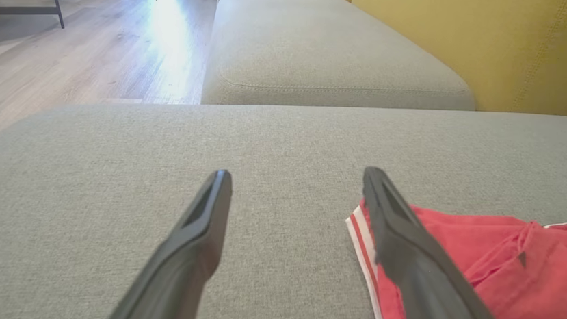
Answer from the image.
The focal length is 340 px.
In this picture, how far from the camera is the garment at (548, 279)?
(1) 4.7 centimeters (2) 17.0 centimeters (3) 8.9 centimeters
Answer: 2
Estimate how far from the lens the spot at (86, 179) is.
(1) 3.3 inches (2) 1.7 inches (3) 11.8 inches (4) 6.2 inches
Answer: 3
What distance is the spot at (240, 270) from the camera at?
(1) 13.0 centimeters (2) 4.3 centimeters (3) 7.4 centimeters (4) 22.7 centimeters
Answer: 4
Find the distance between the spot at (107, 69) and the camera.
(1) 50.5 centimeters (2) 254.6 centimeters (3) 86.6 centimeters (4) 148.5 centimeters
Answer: 4
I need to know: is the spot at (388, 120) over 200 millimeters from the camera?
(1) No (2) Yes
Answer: 2
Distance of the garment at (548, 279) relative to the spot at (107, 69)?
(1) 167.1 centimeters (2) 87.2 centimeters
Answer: 1
